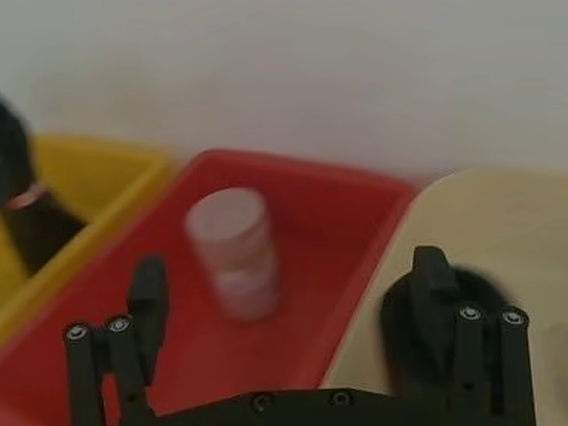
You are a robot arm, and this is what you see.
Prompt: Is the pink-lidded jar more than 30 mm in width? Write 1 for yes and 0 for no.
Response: 1

